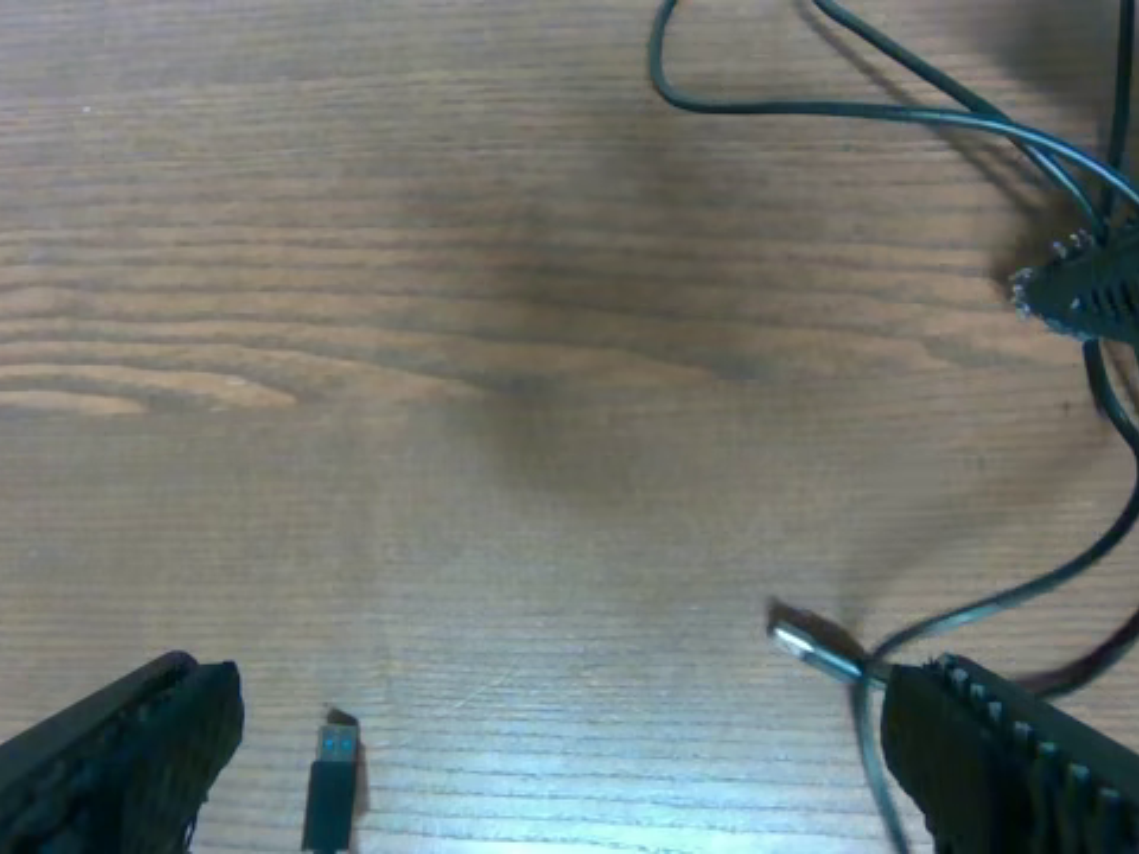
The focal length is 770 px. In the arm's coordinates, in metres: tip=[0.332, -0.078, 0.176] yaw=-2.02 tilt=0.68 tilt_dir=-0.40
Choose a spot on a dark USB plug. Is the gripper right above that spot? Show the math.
Dark USB plug: pixel (335, 784)
Where the gripper would land: (581, 635)
Error right in the picture: about -0.083 m
Error up in the picture: about -0.050 m
Picture right, in the arm's axes = (cos(yaw), sin(yaw)) = (cos(-2.02), sin(-2.02)) = (-0.434, -0.901)
Picture up, in the arm's axes = (-sin(yaw), cos(yaw)) = (0.901, -0.434)
Move = error right * picture right + error up * picture up = -0.083 * (-0.434, -0.901) + (-0.050) * (0.901, -0.434) = (-0.009, 0.096) m
Target = tip + move = (0.332, -0.078) + (-0.009, 0.096) = (0.323, 0.018) m
Length of the move = sqrt((-0.009)^2 + 0.096^2) = 0.096 m
Lined up (within 0.02 m)? 0.096 >= 0.02, so no
